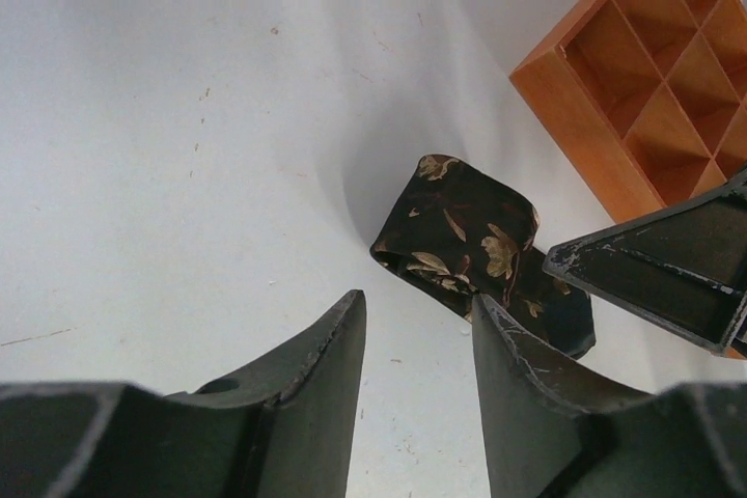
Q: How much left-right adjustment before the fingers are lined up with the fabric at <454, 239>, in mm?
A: 19 to the right
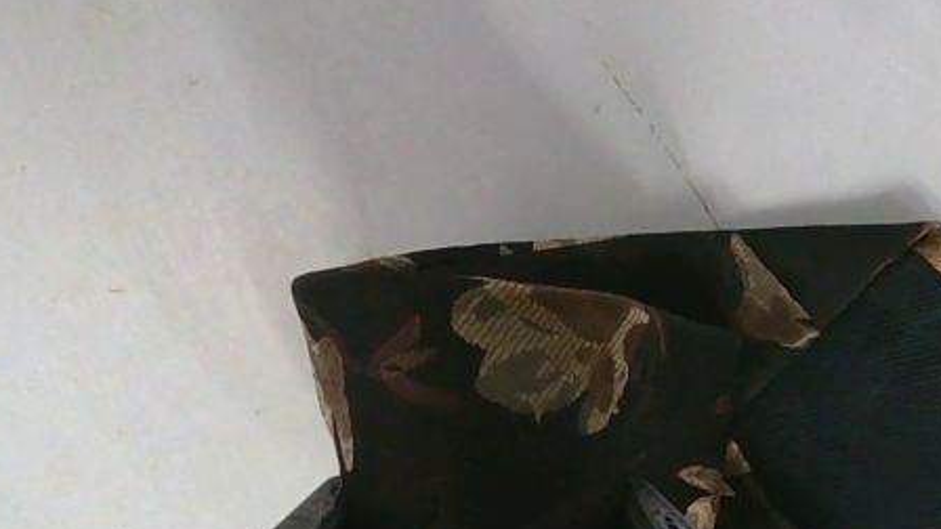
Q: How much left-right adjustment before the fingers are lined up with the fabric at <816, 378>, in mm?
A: 61 to the right
